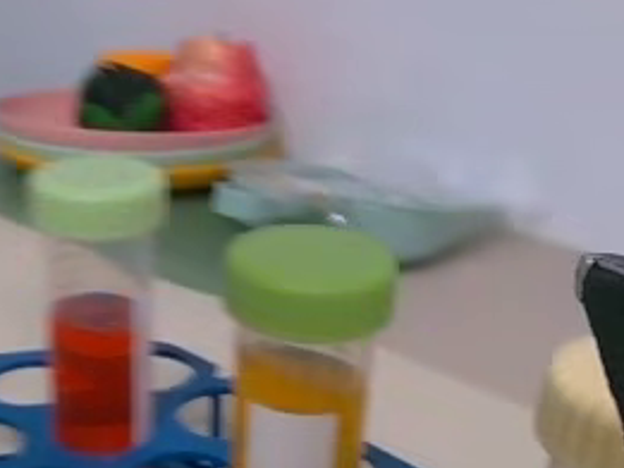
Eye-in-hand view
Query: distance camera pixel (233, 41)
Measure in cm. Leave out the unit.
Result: 66.2
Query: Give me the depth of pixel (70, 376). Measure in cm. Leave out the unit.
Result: 24.3
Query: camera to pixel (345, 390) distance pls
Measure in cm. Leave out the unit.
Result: 19.3
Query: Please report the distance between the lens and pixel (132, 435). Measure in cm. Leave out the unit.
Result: 25.0
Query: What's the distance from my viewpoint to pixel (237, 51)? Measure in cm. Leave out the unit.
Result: 65.7
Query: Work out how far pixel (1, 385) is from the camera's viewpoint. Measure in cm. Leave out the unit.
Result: 28.6
